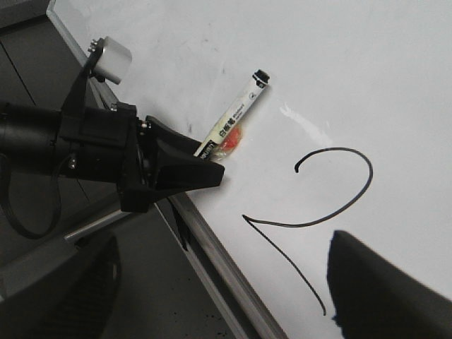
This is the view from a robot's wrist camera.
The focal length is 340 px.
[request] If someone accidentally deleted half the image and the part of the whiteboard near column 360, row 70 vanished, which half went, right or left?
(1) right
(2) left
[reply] 1
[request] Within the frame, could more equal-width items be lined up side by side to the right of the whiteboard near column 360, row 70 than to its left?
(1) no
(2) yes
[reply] 1
